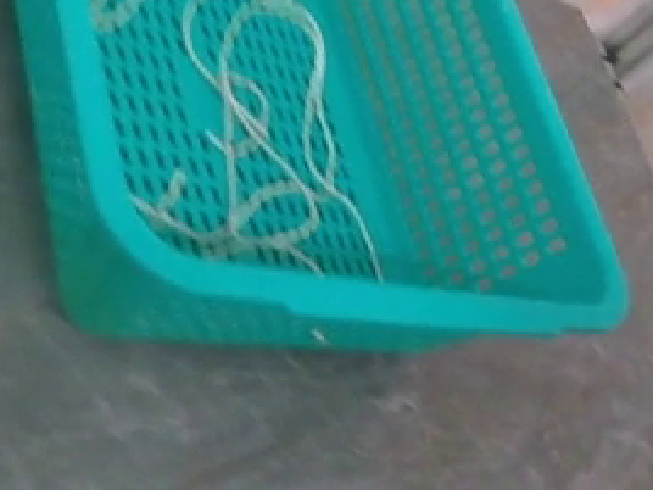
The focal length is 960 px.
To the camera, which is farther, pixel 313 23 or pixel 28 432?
pixel 313 23

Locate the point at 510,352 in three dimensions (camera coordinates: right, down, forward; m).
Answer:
(0.104, 0.061, 0.540)

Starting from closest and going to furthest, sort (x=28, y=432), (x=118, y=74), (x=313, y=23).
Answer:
1. (x=28, y=432)
2. (x=118, y=74)
3. (x=313, y=23)

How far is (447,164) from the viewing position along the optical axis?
505 mm

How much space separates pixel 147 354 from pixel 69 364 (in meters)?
0.04

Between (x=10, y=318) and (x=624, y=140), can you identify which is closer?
(x=10, y=318)

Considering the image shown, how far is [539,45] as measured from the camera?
76.7 centimetres

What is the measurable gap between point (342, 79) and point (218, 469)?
264 mm

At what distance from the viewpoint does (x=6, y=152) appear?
1.313 ft

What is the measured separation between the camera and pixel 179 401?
1.271ft

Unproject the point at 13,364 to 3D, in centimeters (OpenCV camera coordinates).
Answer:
(-11.6, 4.4, 35.1)

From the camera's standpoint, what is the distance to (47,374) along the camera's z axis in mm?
358

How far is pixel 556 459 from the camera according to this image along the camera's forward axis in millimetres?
515

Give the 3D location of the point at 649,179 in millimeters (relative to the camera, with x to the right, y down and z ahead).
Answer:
(254, -51, 767)

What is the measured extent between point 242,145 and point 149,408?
159 millimetres

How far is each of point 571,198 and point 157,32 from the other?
8.60 inches

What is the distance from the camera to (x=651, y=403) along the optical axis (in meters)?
0.60

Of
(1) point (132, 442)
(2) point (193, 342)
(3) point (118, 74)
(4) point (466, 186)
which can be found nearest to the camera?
(1) point (132, 442)

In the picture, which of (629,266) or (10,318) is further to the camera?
(629,266)

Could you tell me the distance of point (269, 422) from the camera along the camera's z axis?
409mm

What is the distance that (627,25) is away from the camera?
2.896ft

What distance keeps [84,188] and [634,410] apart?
41.8cm

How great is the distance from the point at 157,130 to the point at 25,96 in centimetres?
6.2
